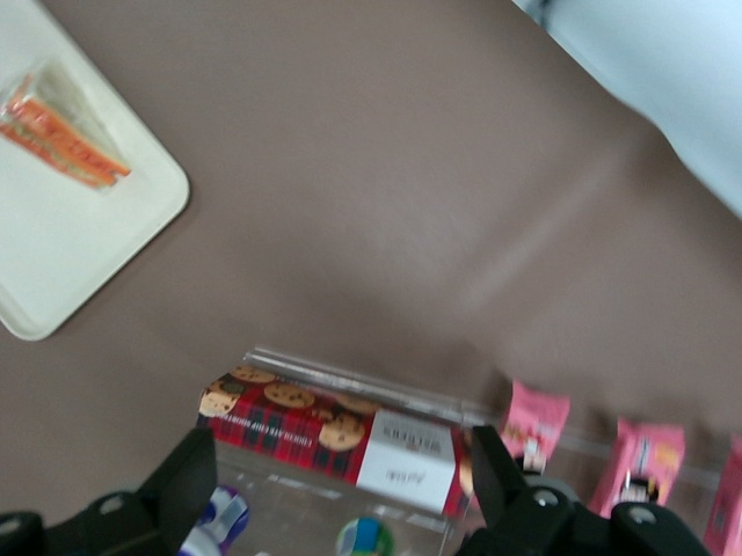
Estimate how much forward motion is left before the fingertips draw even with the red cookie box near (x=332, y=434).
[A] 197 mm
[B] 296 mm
A
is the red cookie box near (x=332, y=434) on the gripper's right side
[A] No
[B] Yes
A
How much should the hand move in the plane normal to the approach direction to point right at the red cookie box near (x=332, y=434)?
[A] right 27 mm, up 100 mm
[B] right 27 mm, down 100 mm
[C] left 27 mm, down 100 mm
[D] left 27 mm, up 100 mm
C
